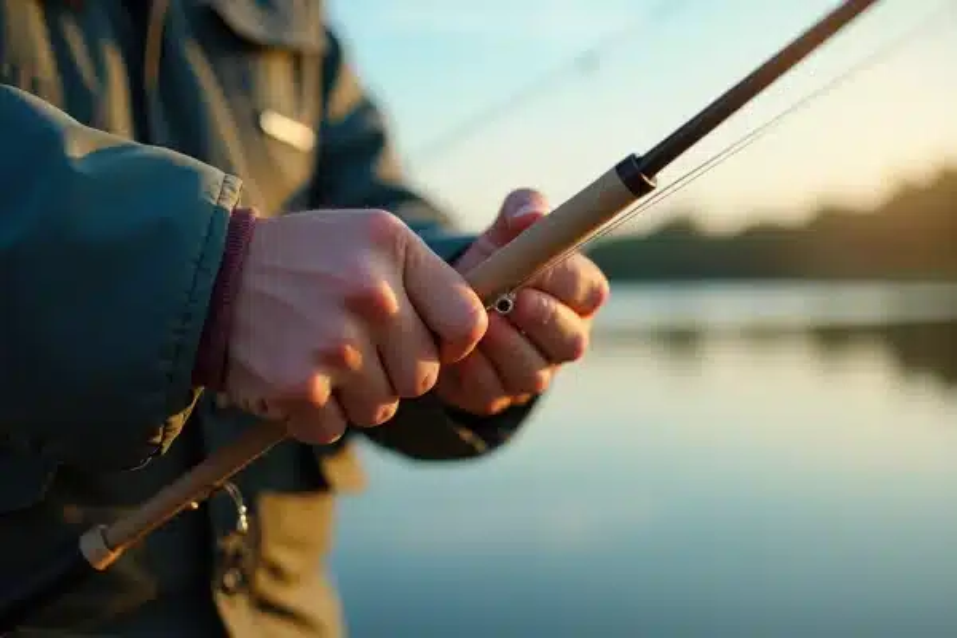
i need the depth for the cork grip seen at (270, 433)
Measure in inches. 35.1 in
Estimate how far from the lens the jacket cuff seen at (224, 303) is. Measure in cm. 81.9 cm
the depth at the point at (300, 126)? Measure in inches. 46.1 in
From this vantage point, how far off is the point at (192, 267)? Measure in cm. 81.2 cm
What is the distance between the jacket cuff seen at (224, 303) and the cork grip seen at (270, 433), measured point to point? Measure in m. 0.095 m
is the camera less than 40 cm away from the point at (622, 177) No
